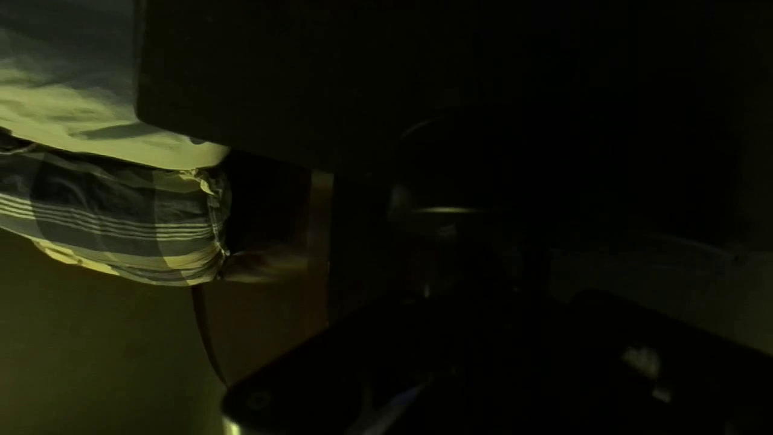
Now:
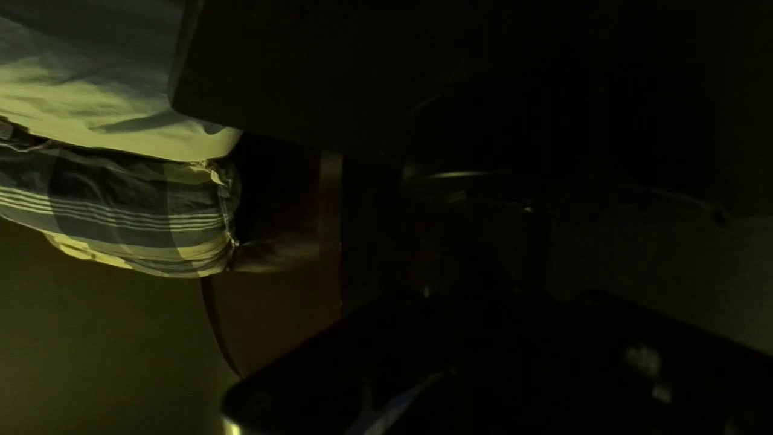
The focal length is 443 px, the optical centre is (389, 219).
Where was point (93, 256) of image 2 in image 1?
[79, 261]
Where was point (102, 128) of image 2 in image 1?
[83, 134]
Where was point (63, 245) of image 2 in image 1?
[48, 249]
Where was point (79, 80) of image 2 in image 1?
[58, 84]
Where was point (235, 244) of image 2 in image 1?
[226, 254]
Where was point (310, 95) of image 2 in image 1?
[288, 112]
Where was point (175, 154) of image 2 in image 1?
[163, 162]
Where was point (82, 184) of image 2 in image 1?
[66, 189]
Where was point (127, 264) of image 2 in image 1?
[114, 271]
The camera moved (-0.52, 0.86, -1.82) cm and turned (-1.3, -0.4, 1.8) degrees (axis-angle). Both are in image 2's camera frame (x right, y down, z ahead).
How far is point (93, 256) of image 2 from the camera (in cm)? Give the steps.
Match in image 1: (79, 261)
Lens distortion: small
Without the rotation = (79, 261) rotated by (1.3, 0.4, -1.8) degrees = (86, 260)
Parallax in x = 86 − 93 = -7 px, too small to triangulate
Depth ≈ 98.2 cm
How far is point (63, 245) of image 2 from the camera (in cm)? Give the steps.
Match in image 1: (48, 249)
Lens distortion: small
Without the rotation = (48, 249) rotated by (1.3, 0.4, -1.8) degrees = (54, 249)
Parallax in x = 54 − 63 = -9 px, too small to triangulate
Depth ≈ 97.0 cm
